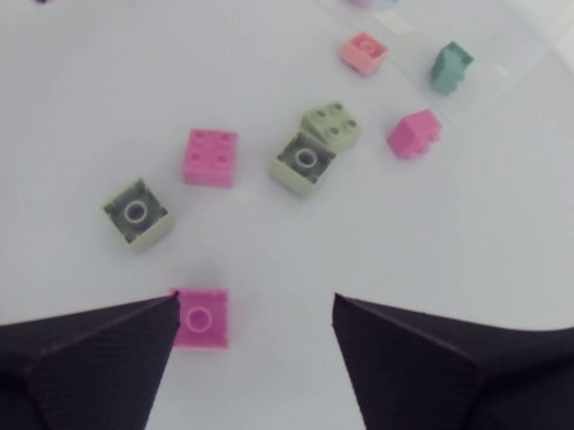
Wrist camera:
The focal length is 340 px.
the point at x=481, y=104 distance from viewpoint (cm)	31
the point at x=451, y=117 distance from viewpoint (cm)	29
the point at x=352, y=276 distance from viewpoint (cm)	21
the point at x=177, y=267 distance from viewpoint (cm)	19
